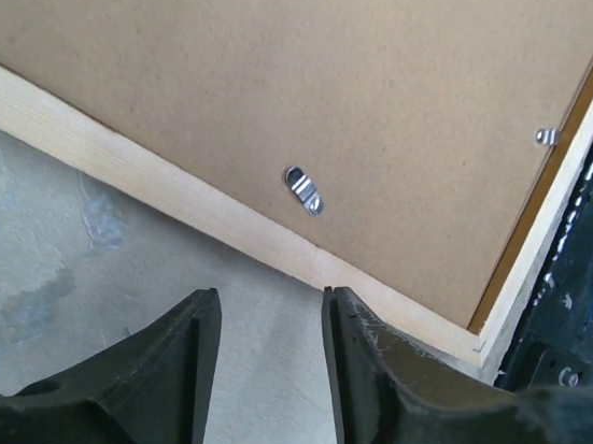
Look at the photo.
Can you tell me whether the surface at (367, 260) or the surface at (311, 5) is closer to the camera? That's the surface at (311, 5).
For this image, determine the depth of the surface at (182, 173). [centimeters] The depth is 14.2 cm.
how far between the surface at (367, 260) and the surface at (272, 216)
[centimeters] Approximately 5.1 cm.
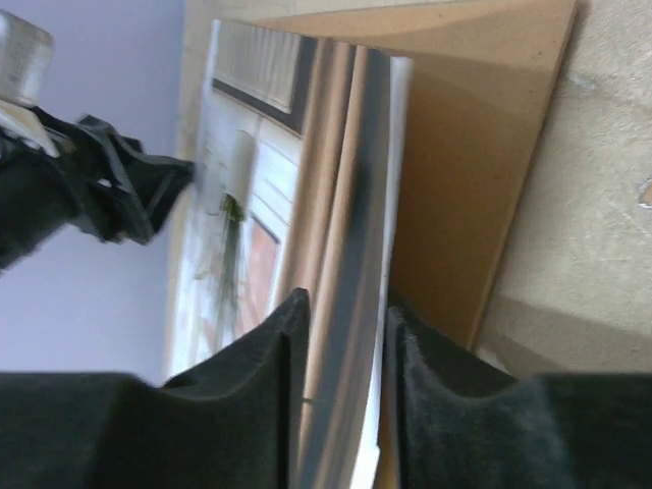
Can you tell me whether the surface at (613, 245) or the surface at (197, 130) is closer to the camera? That's the surface at (613, 245).
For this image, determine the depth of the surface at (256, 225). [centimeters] The depth is 27.2 cm.
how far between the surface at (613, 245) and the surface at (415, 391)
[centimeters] Approximately 7.2 cm.
